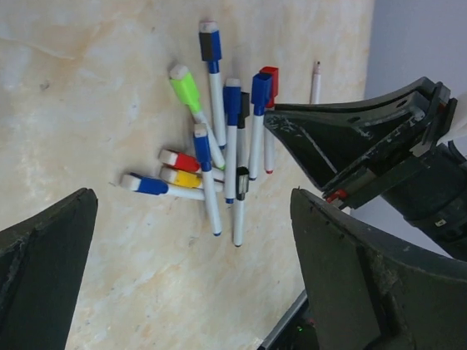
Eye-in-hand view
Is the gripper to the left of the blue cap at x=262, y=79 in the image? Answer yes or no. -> yes
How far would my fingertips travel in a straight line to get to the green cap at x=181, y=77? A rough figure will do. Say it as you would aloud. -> thirteen centimetres
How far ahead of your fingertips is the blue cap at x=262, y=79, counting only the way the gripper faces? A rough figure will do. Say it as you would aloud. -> fourteen centimetres
